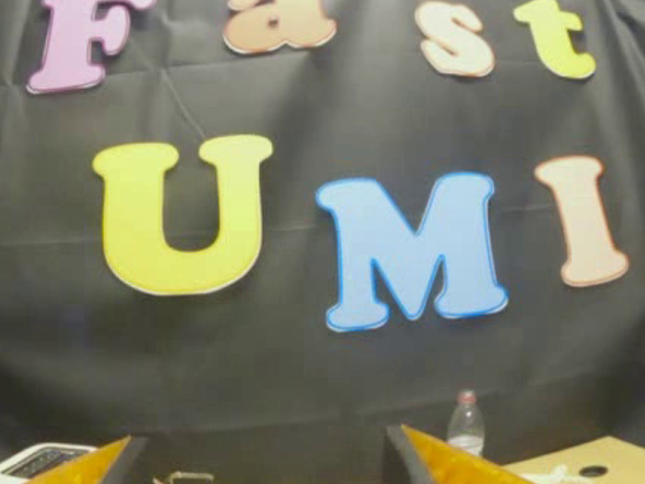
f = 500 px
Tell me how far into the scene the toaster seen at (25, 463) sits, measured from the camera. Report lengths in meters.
0.561 meters
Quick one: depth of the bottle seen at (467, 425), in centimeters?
76.3 centimeters
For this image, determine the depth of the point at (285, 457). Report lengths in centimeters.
86.5 centimeters
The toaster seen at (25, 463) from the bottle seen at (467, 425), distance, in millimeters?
719 millimeters
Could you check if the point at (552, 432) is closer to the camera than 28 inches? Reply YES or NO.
NO
